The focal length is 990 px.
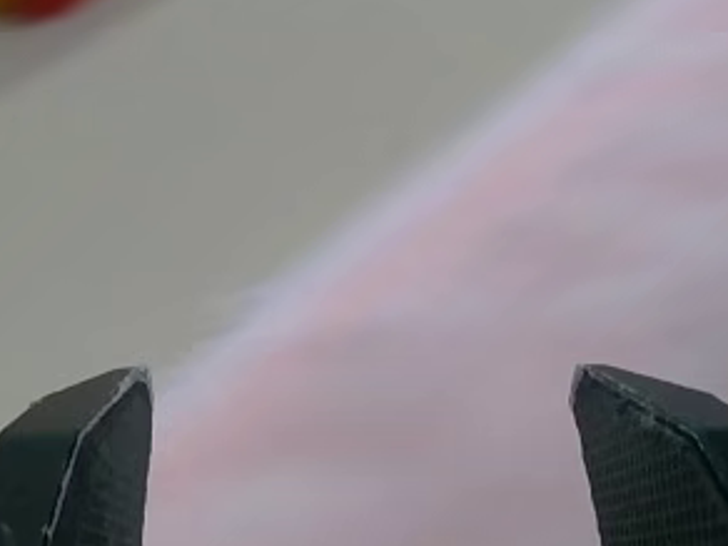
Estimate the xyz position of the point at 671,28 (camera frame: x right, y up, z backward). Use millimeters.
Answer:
(95, 76, -319)

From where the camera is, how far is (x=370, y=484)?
19.4 centimetres

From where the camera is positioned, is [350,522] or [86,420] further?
[350,522]

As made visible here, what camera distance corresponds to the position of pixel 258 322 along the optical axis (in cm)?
24.2

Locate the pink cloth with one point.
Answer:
(472, 464)

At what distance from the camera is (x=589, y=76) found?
307 millimetres

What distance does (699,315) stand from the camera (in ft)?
0.70

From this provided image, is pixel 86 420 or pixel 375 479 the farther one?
pixel 375 479

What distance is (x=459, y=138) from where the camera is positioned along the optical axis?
293 mm

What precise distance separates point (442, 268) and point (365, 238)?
0.085ft

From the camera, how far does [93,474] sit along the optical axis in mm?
77

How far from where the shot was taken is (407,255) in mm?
252

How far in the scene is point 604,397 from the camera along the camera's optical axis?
3.98 inches

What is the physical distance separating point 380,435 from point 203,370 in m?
0.05

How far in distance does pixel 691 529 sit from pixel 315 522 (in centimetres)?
11.8

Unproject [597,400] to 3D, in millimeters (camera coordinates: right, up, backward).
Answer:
(24, -13, -104)

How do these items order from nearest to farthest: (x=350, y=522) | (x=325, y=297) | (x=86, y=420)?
(x=86, y=420), (x=350, y=522), (x=325, y=297)
